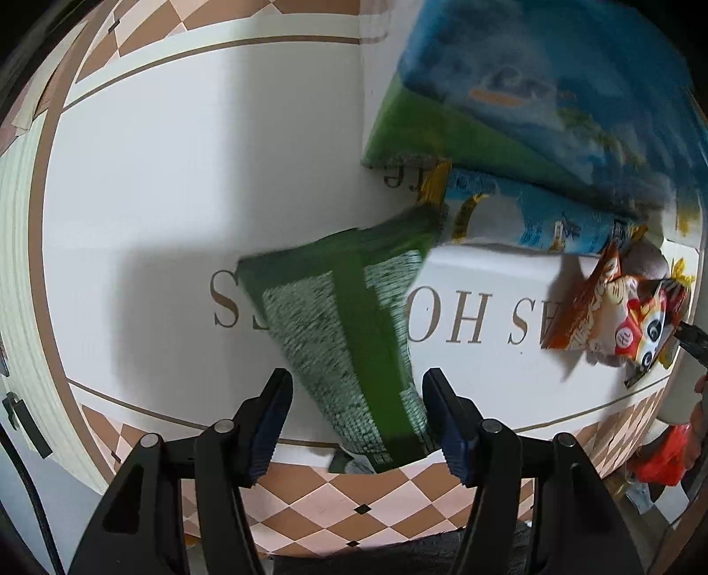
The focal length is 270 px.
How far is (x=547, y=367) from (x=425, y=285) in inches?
4.10

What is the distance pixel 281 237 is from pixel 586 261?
168mm

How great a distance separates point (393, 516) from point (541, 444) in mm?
163

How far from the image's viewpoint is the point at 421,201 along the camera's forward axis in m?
0.103

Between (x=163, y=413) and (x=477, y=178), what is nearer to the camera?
(x=477, y=178)

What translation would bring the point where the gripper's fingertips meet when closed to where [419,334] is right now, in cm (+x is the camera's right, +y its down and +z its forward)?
(2.9, -1.9, -0.9)

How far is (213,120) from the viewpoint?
0.088 meters

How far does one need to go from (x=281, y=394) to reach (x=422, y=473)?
119 mm

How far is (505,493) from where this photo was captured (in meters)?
0.044

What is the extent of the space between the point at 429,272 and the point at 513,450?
79 mm

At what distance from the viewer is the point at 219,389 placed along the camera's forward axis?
0.384 feet

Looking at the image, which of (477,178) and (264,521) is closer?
(477,178)

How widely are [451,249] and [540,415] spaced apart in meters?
0.140

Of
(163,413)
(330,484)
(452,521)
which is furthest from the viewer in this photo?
(452,521)

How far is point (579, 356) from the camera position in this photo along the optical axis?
0.453 feet

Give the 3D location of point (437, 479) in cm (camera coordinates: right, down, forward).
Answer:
(5.6, 12.5, 15.2)

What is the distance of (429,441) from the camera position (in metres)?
0.095

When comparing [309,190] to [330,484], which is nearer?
[309,190]

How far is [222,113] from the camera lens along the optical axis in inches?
3.45

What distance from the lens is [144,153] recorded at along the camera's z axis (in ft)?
0.287

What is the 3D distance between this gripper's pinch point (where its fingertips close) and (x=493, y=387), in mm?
79

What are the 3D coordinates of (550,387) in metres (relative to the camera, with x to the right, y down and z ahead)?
(0.130, 0.059, 0.141)

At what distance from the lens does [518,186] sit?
0.096 meters

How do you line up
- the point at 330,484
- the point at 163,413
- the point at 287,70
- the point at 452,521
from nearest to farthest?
the point at 287,70 → the point at 163,413 → the point at 330,484 → the point at 452,521

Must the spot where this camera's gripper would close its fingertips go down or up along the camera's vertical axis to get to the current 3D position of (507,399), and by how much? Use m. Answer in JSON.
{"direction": "down", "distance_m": 0.025}

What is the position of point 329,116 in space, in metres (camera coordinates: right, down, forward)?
(-0.011, -0.074, 0.092)

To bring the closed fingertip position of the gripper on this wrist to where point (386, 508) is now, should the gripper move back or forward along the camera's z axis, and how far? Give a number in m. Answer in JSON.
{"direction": "forward", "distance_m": 0.026}
